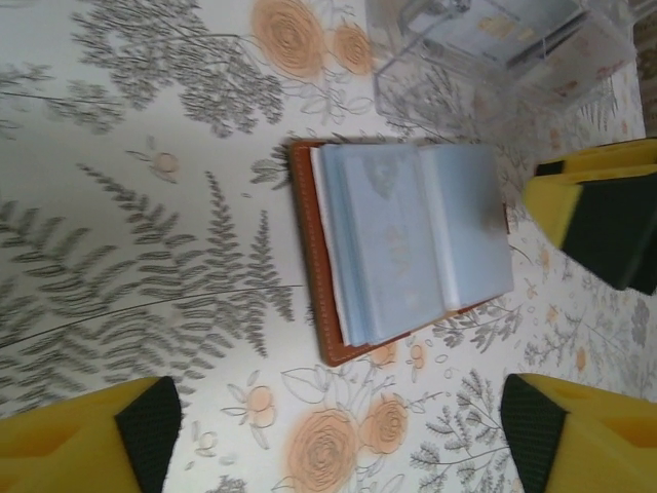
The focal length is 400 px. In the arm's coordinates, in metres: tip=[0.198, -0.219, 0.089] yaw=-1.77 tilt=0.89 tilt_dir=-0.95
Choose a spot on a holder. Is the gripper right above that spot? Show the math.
Holder: pixel (407, 247)
Spot straight below the gripper: (211, 363)
Gap right in the picture ≈ 0.098 m
Gap up in the picture ≈ 0.051 m
Picture right, in the arm's axes = (cos(yaw), sin(yaw)) = (cos(-1.77), sin(-1.77)) = (-0.198, -0.980)
Picture up, in the arm's axes = (-sin(yaw), cos(yaw)) = (0.980, -0.198)
Move = gap right × picture right + gap up × picture up = 0.098 × (-0.198, -0.980) + 0.051 × (0.980, -0.198) = (0.031, -0.106) m
Goal = tip + move = (0.198, -0.219) + (0.031, -0.106) = (0.229, -0.325) m
Distance to move = √(0.031² + (-0.106)²) = 0.110 m
Lined up (within 0.02 m)? 0.110 ≥ 0.02, so no
